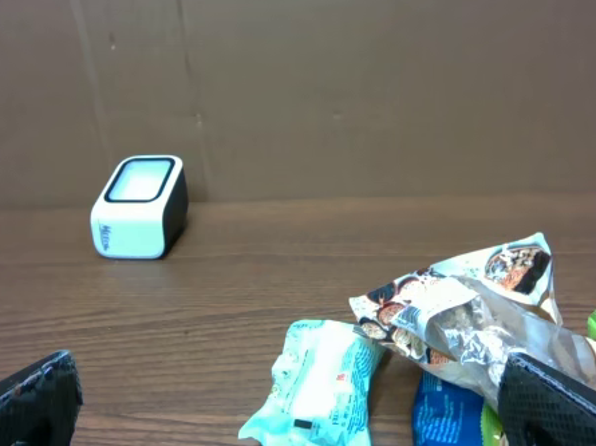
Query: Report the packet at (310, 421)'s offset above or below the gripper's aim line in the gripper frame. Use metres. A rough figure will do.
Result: down: 0.14 m
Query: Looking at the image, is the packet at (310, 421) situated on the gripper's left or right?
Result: right
